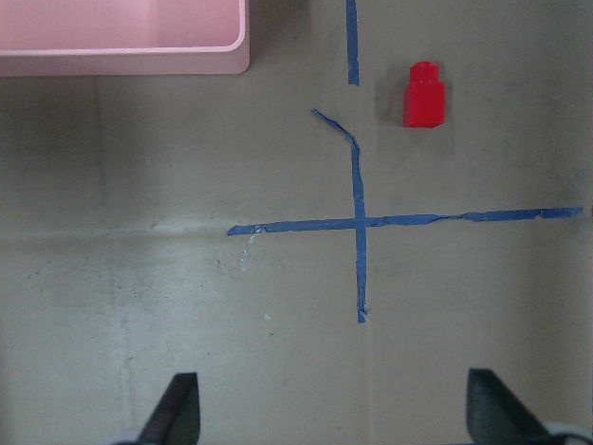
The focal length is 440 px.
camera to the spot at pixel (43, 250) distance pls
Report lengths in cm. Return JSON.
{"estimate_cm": 44.8}
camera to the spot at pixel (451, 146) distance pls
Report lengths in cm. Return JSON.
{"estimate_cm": 43.2}
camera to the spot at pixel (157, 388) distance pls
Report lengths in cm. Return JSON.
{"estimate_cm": 45.9}
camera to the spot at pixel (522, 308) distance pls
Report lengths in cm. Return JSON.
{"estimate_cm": 44.5}
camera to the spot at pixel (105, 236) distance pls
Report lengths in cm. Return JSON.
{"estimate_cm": 44.6}
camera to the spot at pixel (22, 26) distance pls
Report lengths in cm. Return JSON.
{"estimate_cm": 42.7}
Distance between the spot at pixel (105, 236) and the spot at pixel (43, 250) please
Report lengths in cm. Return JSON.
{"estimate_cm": 6.6}
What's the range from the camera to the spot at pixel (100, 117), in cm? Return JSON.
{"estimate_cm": 43.6}
